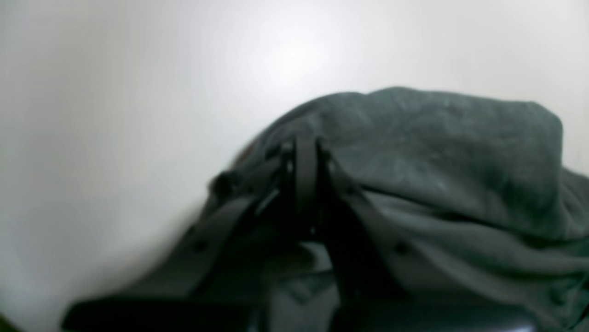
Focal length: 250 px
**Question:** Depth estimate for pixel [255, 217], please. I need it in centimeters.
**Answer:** ~8.0 centimetres.

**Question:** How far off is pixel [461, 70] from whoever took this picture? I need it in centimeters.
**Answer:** ~15.3 centimetres.

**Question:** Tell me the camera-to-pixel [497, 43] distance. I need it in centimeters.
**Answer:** ~16.2 centimetres.

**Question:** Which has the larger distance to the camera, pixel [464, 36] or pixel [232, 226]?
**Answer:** Pixel [464, 36].

